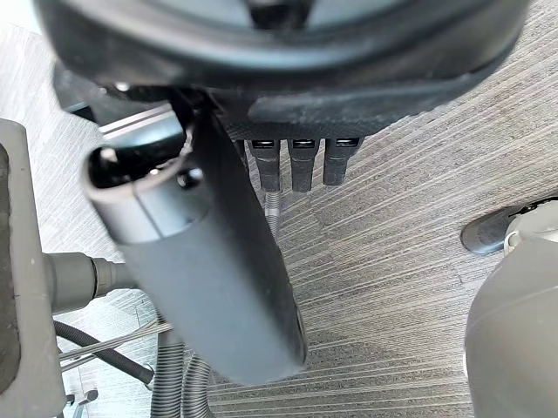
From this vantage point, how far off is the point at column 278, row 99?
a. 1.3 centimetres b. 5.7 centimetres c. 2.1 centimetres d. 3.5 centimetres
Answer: b. 5.7 centimetres
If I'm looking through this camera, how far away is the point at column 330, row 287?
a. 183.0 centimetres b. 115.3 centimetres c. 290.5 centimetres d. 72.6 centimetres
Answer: d. 72.6 centimetres
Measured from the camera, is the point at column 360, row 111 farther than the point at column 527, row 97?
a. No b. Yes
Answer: a. No
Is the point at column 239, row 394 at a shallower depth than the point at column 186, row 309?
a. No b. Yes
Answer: a. No
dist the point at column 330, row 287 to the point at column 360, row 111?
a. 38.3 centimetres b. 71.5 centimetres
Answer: b. 71.5 centimetres
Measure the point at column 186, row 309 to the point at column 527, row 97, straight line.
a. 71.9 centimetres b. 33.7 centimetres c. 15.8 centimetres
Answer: a. 71.9 centimetres
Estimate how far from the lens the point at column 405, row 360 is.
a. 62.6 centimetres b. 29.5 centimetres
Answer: a. 62.6 centimetres
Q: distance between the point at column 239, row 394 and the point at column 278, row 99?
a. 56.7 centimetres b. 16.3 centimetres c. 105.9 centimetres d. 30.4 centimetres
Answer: c. 105.9 centimetres
